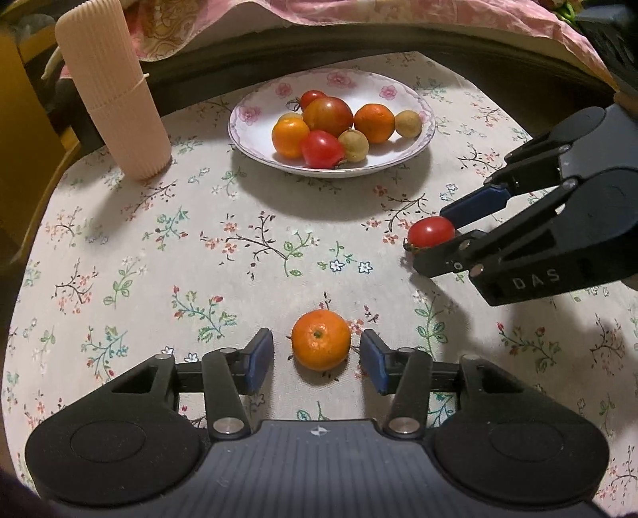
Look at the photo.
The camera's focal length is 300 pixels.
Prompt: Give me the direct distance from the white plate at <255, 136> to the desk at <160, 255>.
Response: approximately 5.3 in

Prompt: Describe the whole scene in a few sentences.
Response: Two black gripper jaws reach in from the bottom edge towards a small orange fruit on a flower-patterned tablecloth. Another black gripper on the right holds a small red tomato. Behind them are a plate of small round fruit and a ribbed, pale pink cylindrical object.

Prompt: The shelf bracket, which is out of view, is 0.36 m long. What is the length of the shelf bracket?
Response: The shelf bracket is 0.36 m long.

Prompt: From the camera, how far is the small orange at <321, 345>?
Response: approximately 5.4 in

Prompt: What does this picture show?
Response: It shows two robotic grippers working with small fruit on a table covered by a floral cloth, with a plate of more fruit behind them.

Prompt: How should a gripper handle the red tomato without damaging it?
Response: Hold it gently with light, even pressure so that its skin doesn't split.

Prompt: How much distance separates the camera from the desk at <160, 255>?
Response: approximately 8.0 in

